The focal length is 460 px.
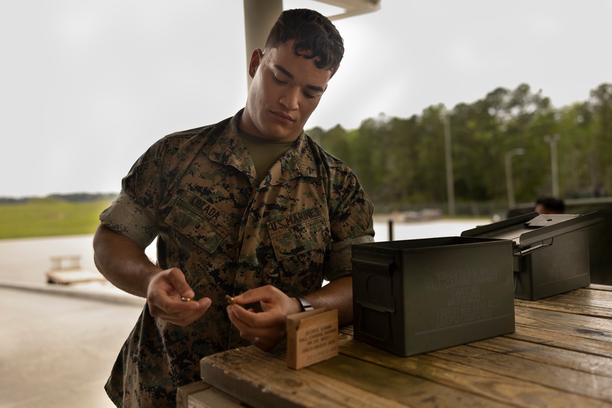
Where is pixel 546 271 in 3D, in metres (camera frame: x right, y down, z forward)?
(0.66, 0.19, 1.28)

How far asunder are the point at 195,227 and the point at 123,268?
19cm

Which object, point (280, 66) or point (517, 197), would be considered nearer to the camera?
point (280, 66)

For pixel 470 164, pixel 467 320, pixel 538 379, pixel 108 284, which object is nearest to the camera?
pixel 538 379

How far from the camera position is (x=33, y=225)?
13.3 meters

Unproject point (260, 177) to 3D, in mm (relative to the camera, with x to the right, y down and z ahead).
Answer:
(-120, -69, 1222)

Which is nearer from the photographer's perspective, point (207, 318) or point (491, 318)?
point (491, 318)

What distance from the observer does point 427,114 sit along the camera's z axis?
9344 mm

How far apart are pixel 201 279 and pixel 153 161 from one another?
1.08 feet

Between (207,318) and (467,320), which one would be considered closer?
(467,320)

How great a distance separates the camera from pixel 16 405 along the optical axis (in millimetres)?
3148

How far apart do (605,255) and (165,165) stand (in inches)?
160

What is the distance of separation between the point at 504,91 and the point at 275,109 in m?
8.69

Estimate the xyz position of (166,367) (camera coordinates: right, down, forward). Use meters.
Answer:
(-0.35, 0.41, 1.17)

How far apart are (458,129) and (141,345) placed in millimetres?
9096

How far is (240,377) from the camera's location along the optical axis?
2.39 ft

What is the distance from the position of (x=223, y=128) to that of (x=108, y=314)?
4.78 m

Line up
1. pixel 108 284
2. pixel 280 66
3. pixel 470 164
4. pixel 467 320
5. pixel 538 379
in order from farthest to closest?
pixel 470 164 > pixel 108 284 > pixel 280 66 > pixel 467 320 > pixel 538 379

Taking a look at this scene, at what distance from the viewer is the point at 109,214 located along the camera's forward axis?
115 centimetres

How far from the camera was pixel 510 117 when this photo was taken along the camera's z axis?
8734 mm

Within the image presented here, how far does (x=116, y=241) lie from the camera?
1.15 metres

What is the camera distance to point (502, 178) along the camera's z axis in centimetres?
851

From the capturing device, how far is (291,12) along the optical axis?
1.21 meters
